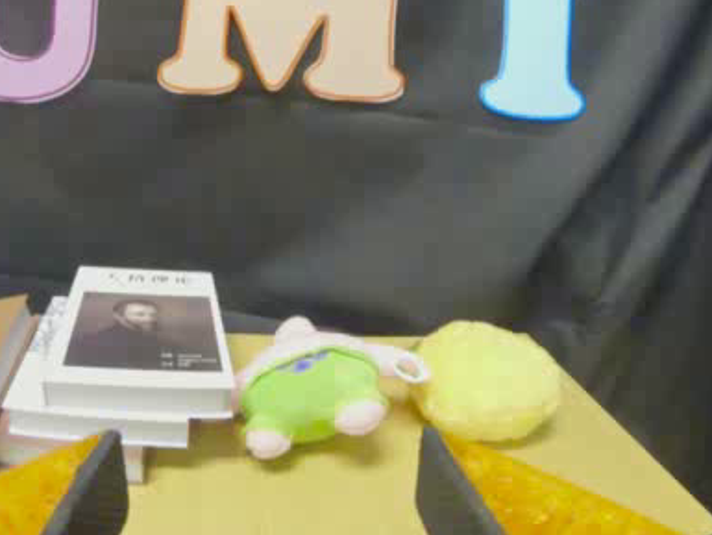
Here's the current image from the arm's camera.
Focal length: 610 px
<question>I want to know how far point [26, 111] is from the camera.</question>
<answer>76.1 cm</answer>
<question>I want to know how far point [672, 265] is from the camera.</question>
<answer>104.3 cm</answer>
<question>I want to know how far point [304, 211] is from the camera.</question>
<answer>90.8 cm</answer>
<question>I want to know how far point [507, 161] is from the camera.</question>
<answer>92.6 cm</answer>
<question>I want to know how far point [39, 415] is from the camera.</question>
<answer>46.2 cm</answer>
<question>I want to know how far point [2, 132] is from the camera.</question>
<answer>76.4 cm</answer>
